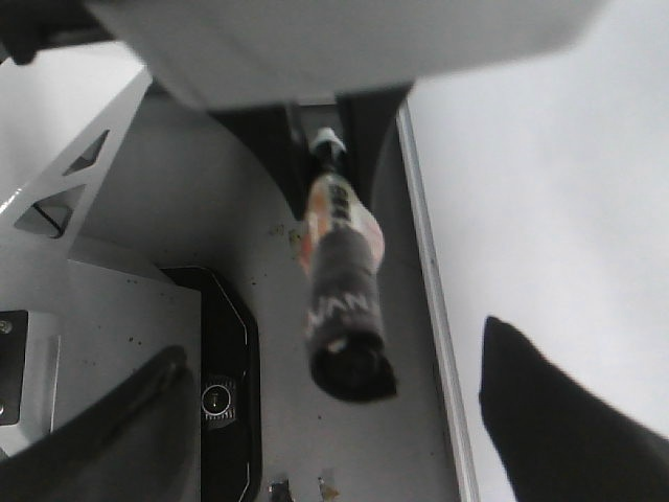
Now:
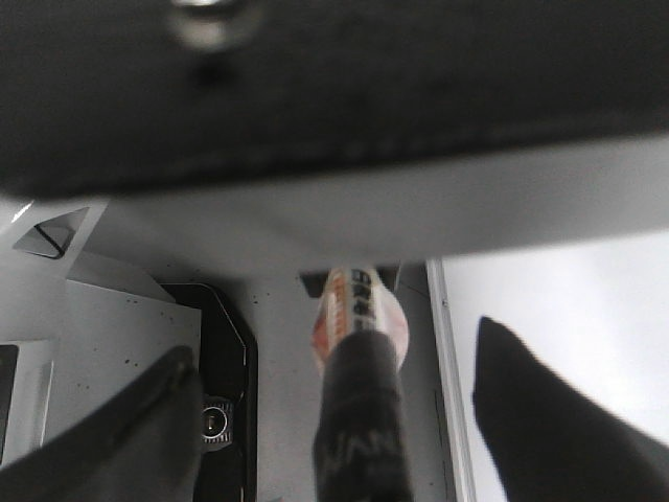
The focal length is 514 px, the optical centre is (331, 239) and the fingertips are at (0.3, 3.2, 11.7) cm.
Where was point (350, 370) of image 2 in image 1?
[328, 256]
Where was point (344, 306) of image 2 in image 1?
[323, 214]
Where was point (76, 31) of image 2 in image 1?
out of view
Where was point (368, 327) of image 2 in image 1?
[344, 227]
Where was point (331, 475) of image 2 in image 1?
[315, 327]
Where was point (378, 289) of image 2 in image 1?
[356, 205]
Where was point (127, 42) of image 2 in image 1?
out of view
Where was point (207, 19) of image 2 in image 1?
out of view
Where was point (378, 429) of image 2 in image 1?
[352, 292]
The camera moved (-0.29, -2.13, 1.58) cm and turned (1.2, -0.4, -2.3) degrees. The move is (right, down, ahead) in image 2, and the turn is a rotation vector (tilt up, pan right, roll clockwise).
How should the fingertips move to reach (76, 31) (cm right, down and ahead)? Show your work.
In image 1: out of view, so can't triangulate
Depth by eye ~ 10.2 cm
Right of the camera = (x - centre x) * depth / focal length = (76 - 331) * 10.2 / 514 = -5.1 cm
Down from the camera = (y - centre y) * depth / focal length = (31 - 239) * 10.2 / 514 = -4.1 cm
From the fingertips = (right, down, depth) - fingertips = (-5.1, -4.1, 10.2) - (0.3, 3.2, 11.7) = (-5.4, -7.3, -1.5) cm
Between the fingers? no
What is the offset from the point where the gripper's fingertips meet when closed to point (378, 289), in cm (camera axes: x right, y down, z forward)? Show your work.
In image 1: (356, 205)
Lens distortion: small
Corrected for the turn = (356, 205) rotated by (-1.2, 0.4, 2.3) degrees = (361, 217)
Shift in y = 217 - 289 = -72 px
Pixels from centre = 217 - 239 = -22 px
Depth = (focal length * move down - pixels from centre * move ahead) / shift = (514 * (-2.13) - (-22) * 1.58) / (-72) = (-1094.82 - (-34.76)) / (-72) = -1060.06 / (-72) = 14.7 cm
Right of the camera = (x - centre x) * depth / focal length = (378 - 331) * 14.7 / 514 = 1.3 cm
Down from the camera = (y - centre y) * depth / focal length = (289 - 239) * 14.7 / 514 = 1.4 cm
From the fingertips = (right, down, depth) - fingertips = (1.3, 1.4, 14.7) - (0.3, 3.2, 11.7) = (1.0, -1.8, 3.0) cm
Between the fingers? no
